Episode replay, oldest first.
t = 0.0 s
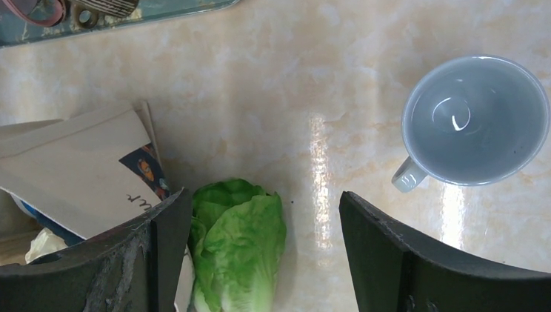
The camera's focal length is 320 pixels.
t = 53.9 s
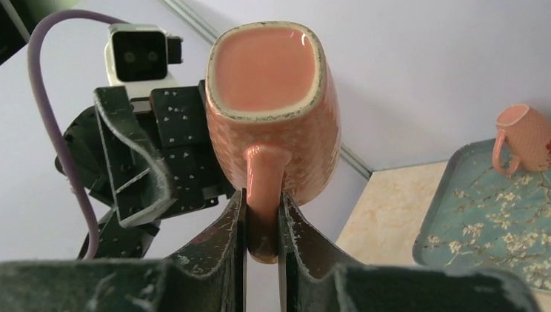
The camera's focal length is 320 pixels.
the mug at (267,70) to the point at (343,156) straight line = 0.940 m
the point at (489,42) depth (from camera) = 0.516 m
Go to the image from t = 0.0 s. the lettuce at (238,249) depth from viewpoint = 0.302 m
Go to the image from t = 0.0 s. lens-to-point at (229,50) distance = 0.359 m
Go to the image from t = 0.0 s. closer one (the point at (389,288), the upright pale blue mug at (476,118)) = The point at (389,288)
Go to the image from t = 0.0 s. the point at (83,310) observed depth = 0.063 m
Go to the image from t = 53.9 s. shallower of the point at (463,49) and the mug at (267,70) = The mug at (267,70)
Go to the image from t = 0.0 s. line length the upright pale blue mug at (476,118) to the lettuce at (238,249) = 0.240 m
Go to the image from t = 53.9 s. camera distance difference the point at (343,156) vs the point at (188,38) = 0.137 m
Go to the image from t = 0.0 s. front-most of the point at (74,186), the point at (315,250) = The point at (74,186)
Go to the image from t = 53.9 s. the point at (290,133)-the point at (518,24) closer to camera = The point at (290,133)
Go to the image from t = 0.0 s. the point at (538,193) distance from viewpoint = 0.285 m
